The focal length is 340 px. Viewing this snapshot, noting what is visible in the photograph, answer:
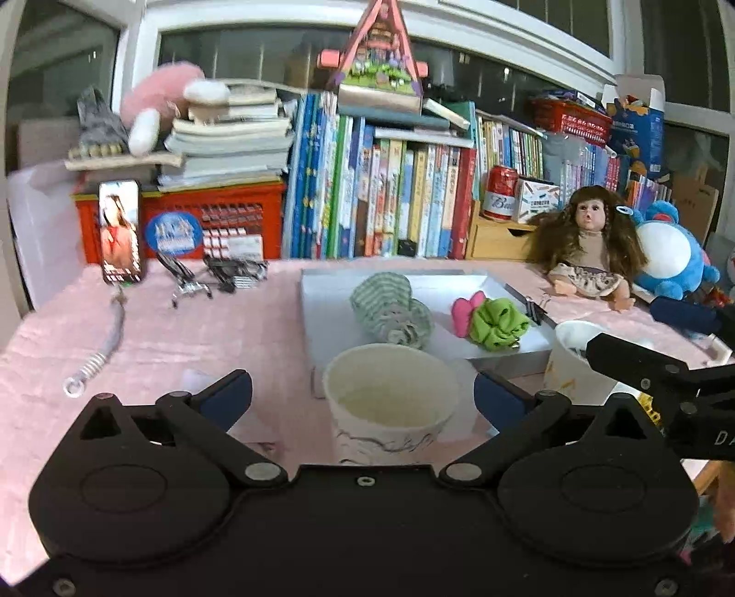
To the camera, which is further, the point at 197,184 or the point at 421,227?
the point at 421,227

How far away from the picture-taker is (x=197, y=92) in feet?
1.38

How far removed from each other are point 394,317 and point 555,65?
0.92m

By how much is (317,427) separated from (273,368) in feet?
0.28

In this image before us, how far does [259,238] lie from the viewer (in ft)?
1.77

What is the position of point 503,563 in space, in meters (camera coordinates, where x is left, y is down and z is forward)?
(-0.020, 0.041, 0.036)

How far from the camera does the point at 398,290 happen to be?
0.36 meters

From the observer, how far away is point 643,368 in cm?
11.1

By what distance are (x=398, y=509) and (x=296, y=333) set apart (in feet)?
1.11

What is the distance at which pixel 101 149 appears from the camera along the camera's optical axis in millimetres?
395

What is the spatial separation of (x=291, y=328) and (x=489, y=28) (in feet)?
2.75

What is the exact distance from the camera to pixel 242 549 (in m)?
0.04

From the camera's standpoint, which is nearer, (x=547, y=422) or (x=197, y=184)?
(x=547, y=422)

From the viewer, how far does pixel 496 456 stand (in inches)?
2.48

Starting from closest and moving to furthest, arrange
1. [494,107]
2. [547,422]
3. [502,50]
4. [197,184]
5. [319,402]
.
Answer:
[547,422], [319,402], [197,184], [502,50], [494,107]

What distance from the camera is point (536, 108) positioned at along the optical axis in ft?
2.42

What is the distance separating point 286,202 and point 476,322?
363 mm

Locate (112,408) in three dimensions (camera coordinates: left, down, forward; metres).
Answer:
(0.069, 0.033, 0.071)

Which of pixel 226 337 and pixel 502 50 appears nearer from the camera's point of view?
pixel 226 337

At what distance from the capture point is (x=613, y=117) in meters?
0.70

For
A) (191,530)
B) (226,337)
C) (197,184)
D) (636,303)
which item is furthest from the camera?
(636,303)

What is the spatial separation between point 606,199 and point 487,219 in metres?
0.26

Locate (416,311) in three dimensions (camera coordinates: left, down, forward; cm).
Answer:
(-5.4, 2.3, 36.0)
